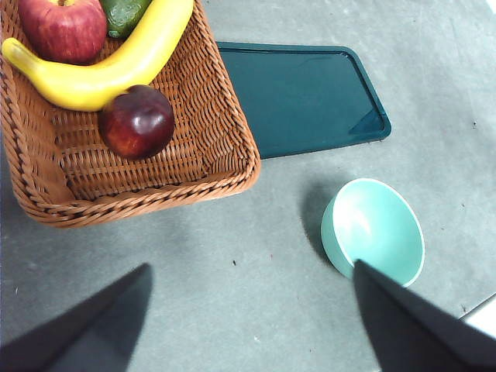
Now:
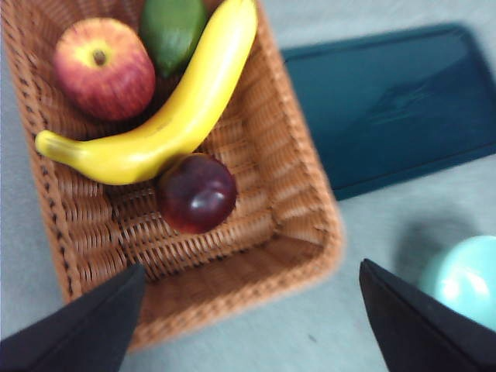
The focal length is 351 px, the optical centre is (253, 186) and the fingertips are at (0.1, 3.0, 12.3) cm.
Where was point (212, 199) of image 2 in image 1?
[154, 117]
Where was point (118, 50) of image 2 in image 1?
out of view
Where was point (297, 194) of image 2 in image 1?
[224, 135]
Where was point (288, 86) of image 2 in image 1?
[218, 53]
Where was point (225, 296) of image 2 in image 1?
[163, 193]
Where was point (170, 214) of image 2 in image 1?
[115, 128]
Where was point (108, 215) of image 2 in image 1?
[52, 139]
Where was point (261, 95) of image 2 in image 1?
[196, 60]
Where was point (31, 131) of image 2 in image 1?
out of view
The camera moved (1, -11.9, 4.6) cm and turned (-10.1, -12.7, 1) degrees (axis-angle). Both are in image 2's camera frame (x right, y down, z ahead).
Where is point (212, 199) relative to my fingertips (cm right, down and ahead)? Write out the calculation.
Same point in image 1: (154, 117)
Lens distortion: small
Corrected for the turn = (154, 117) rotated by (10.1, 12.7, -1) degrees = (230, 55)
Shift in y = 55 - 199 = -144 px
Pixels from centre = 55 - 186 = -131 px
Depth = (focal length * move down - pixels from centre * move ahead) / shift = (351 * (-11.9) - (-131) * 4.6) / (-144) = (-4176.9 - (-602.6)) / (-144) = -3574.3 / (-144) = 24.8 cm
Right of the camera = (x - centre x) * depth / focal length = (212 - 253) * 24.8 / 351 = -2.9 cm
Down from the camera = (y - centre y) * depth / focal length = (199 - 186) * 24.8 / 351 = 0.9 cm
From the fingertips = (right, down, depth) - fingertips = (-2.9, 0.9, 24.8) - (0.1, 3.0, 12.3) = (-3.0, -2.1, 12.5) cm
Between the fingers? no
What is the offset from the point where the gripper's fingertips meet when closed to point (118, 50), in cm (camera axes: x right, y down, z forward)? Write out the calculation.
Same point in image 1: out of view, so can't triangulate
Depth by eye: about 25.2 cm
Right of the camera = (x - centre x) * depth / focal length = (118 - 253) * 25.2 / 351 = -9.7 cm
Down from the camera = (y - centre y) * depth / focal length = (50 - 186) * 25.2 / 351 = -9.8 cm
From the fingertips = (right, down, depth) - fingertips = (-9.7, -9.8, 25.2) - (0.1, 3.0, 12.3) = (-9.8, -12.8, 12.9) cm
Between the fingers? no
